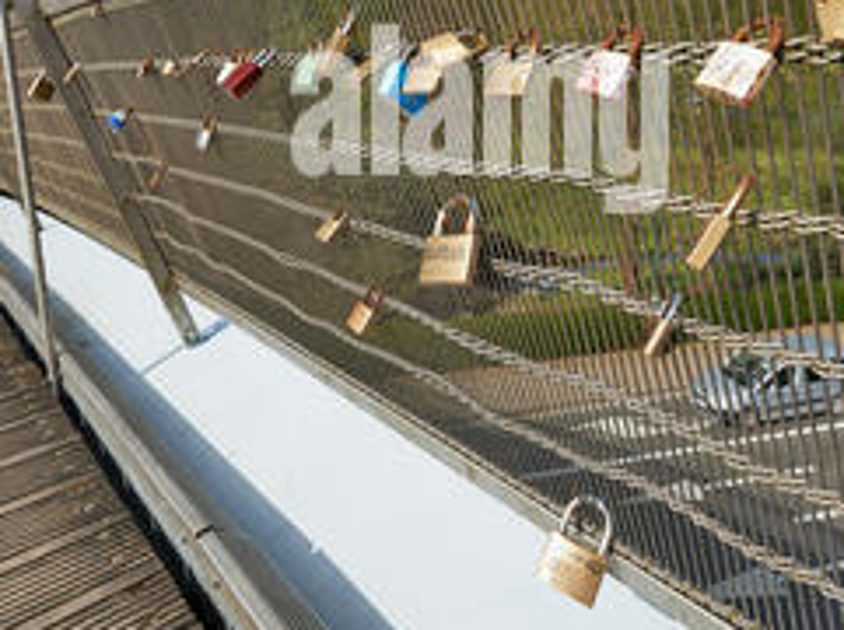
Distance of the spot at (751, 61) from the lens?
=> The spot at (751, 61) is at a depth of 502 millimetres.
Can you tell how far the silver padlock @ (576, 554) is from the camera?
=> From the viewpoint of this photo, the silver padlock @ (576, 554) is 672 millimetres away.
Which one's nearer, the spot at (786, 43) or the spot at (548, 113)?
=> Of the spot at (786, 43) and the spot at (548, 113), the lower depth value goes to the spot at (786, 43).
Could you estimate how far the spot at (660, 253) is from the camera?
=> Along the camera's viewing axis, the spot at (660, 253) is 619 millimetres out.
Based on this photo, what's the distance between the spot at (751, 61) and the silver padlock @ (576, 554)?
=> The spot at (751, 61) and the silver padlock @ (576, 554) sit about 339 millimetres from each other.
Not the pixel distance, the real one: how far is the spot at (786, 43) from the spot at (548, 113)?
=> The Euclidean distance from the spot at (786, 43) to the spot at (548, 113) measures 169 millimetres.
